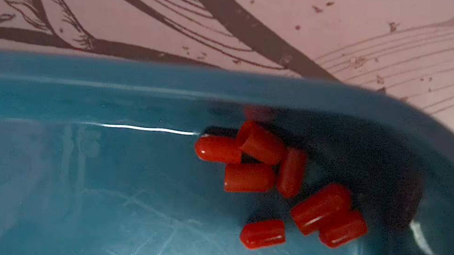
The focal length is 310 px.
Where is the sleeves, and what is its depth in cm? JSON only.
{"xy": [249, 177], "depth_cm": 12.1}
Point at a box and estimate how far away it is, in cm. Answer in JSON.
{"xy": [142, 74], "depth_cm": 6.3}
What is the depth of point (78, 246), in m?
0.133
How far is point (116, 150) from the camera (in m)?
0.128
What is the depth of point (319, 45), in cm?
12.7
